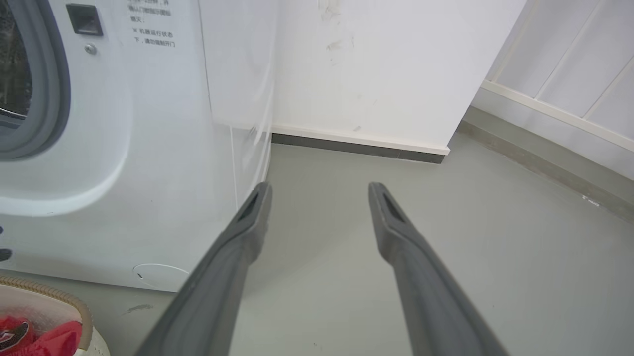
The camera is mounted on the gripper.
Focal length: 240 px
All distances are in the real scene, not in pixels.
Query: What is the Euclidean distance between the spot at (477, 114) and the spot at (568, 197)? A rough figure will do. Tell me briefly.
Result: It comes to 58 cm.
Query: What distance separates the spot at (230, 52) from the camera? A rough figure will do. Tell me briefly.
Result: The depth is 26 cm.
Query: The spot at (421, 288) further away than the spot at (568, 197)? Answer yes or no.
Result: no
